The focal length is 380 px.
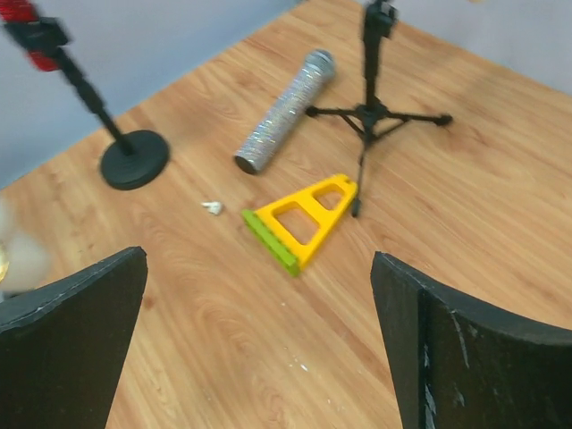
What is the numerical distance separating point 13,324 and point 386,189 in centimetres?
44.8

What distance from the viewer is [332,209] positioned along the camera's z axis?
47.6 centimetres

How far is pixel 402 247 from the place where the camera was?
17.21 inches

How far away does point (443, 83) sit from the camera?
56.5 centimetres

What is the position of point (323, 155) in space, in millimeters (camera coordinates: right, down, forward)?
(50, -82, 528)

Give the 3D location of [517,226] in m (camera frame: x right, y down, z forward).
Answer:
(0.254, 0.013, 0.429)

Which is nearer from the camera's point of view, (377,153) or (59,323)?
(59,323)

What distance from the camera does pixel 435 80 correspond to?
0.57 metres

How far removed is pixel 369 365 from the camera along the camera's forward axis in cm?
37.5

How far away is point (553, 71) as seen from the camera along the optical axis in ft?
1.69

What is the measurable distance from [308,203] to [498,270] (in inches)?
8.53

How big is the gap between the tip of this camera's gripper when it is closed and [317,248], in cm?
29.7

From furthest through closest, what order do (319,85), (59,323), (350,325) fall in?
(319,85) → (350,325) → (59,323)

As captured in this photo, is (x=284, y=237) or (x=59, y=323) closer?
(x=59, y=323)

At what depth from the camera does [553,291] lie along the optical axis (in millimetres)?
386

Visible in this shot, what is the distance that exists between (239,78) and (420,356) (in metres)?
0.62

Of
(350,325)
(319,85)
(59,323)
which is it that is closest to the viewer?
(59,323)

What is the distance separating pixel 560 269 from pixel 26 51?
25.05 inches

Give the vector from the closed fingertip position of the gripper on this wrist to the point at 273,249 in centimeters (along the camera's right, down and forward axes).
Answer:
(-0.2, 2.2, 28.0)

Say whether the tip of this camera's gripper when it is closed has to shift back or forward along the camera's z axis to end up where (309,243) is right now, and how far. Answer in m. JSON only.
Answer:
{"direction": "forward", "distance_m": 0.291}

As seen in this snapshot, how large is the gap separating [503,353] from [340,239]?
389mm

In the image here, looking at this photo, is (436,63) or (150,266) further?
(436,63)

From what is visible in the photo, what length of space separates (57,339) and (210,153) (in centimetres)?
49.3

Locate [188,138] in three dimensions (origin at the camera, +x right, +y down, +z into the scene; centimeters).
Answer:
(-15.2, -11.7, 59.0)

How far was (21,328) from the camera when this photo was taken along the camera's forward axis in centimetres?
7.5

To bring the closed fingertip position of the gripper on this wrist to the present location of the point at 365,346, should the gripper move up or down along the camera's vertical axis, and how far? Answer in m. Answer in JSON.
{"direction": "down", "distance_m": 0.114}

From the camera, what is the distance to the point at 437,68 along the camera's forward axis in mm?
586
